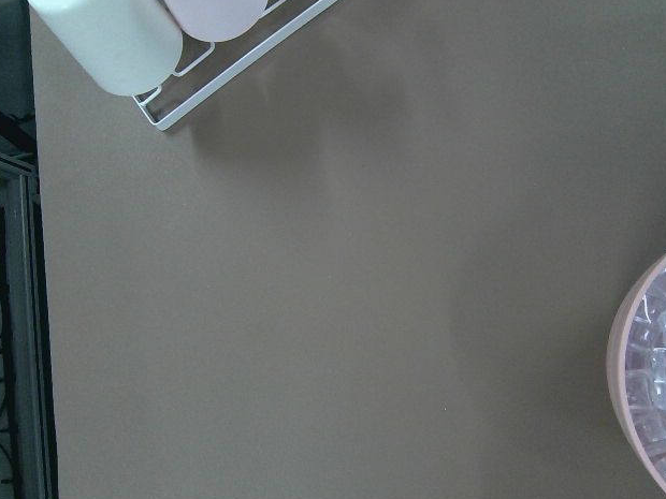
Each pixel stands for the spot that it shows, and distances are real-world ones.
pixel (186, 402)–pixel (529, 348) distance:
0.282 meters
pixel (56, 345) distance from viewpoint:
0.443 meters
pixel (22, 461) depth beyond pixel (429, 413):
0.756 meters
